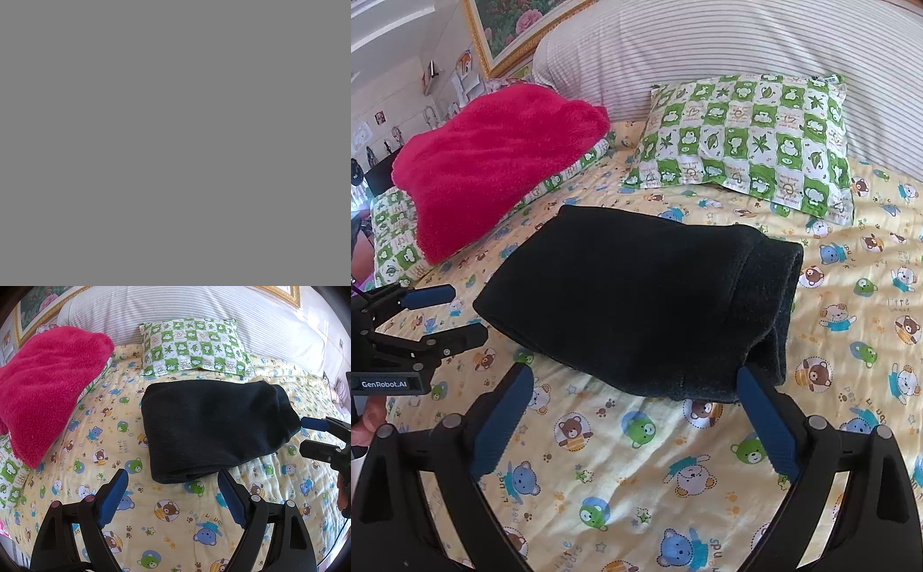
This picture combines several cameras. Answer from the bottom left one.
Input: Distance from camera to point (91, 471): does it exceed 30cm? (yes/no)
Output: No.
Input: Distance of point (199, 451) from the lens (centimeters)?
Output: Around 14.6cm.
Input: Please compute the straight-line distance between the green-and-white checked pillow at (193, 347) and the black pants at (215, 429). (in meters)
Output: Around 0.283m.
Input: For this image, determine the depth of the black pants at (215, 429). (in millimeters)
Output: Around 172mm.
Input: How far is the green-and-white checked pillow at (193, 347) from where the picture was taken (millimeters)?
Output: Around 324mm.
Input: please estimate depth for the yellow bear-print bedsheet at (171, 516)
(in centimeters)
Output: Around 14.4cm.
